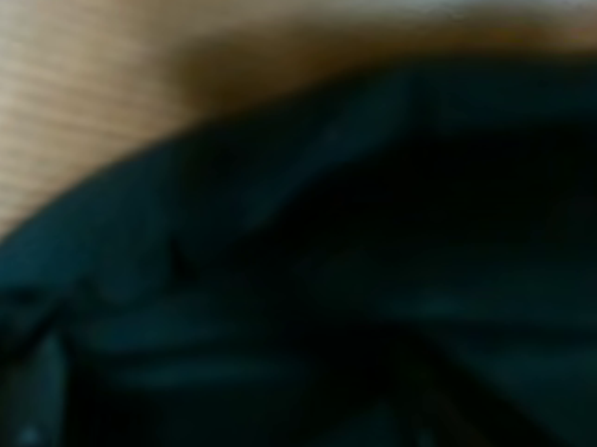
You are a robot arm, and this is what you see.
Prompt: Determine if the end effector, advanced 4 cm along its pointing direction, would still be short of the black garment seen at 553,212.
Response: no

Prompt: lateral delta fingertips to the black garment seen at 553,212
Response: The arm's lateral step to align the jaws with the black garment seen at 553,212 is 6.3 cm to the right.

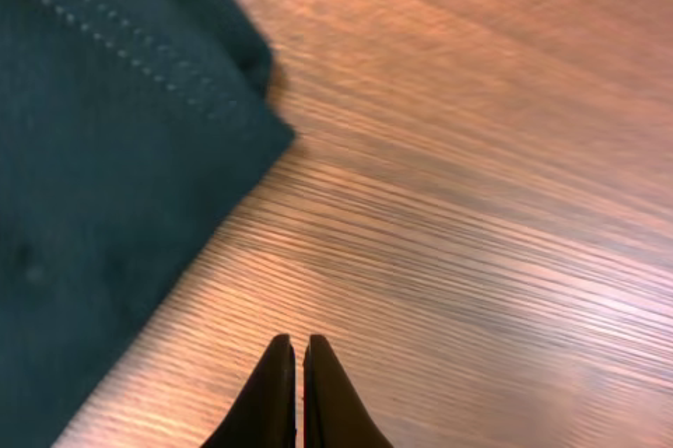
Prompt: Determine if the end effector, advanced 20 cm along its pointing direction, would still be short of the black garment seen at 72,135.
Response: no

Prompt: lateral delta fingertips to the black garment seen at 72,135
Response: The arm's lateral step to align the jaws with the black garment seen at 72,135 is 7.5 cm to the left.

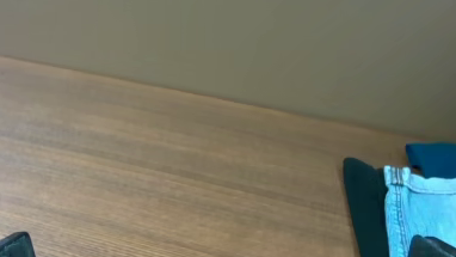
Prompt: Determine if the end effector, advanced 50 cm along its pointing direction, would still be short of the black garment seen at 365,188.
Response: no

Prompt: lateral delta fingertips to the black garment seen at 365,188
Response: The arm's lateral step to align the jaws with the black garment seen at 365,188 is 15.4 cm to the right.

